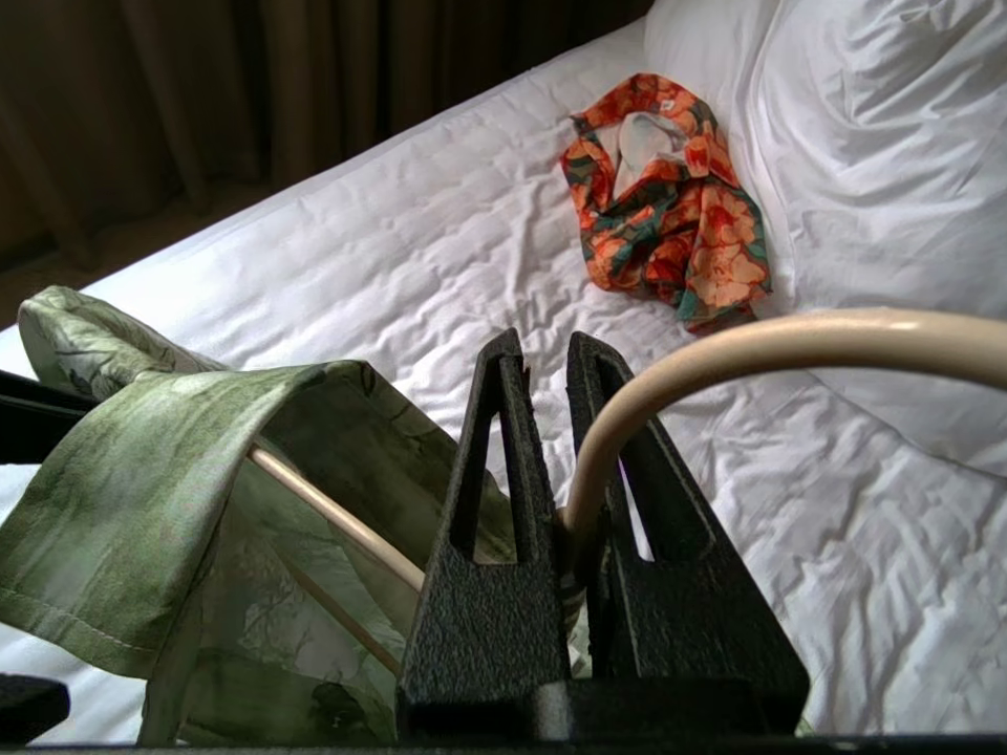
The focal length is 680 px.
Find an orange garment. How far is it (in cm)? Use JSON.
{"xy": [669, 210], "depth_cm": 88.1}
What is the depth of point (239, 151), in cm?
181.5
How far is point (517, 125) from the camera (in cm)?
108.1
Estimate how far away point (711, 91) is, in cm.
99.4
